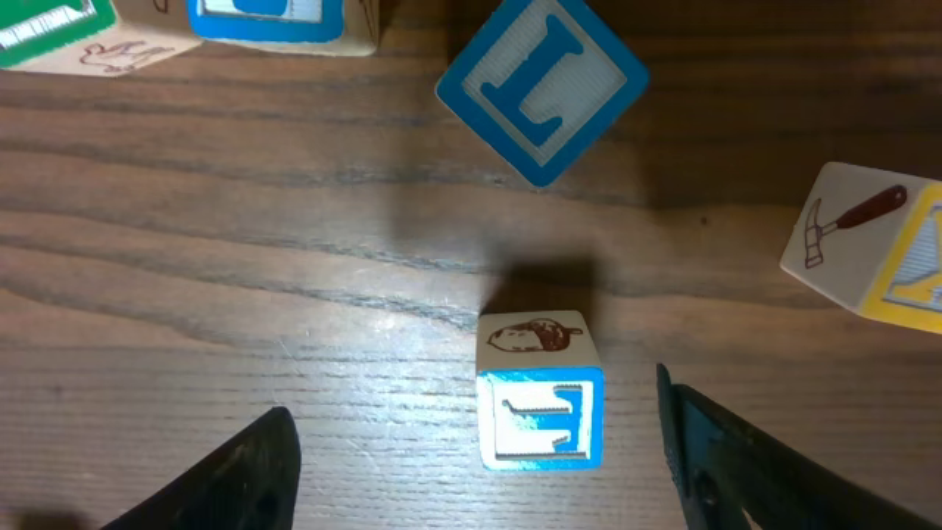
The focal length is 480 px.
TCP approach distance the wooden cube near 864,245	2.4 cm.
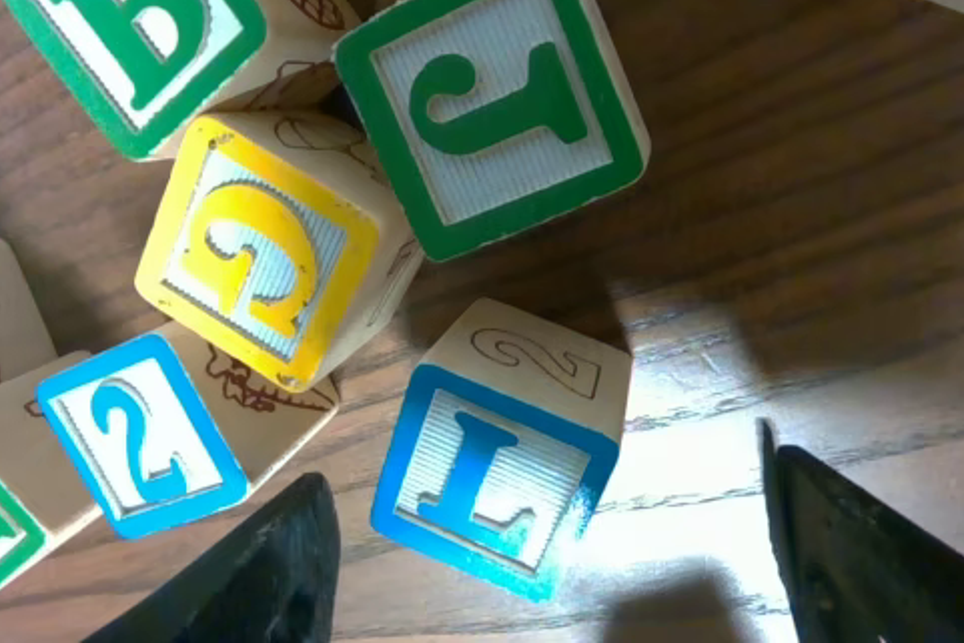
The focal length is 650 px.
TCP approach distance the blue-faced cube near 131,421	1.0 cm.
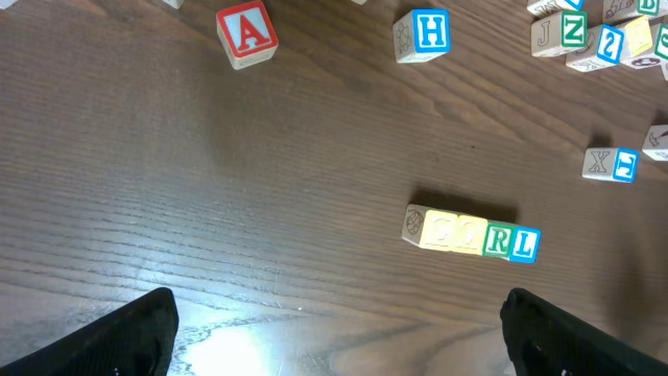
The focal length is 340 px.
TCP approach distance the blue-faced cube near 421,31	19.4 cm.
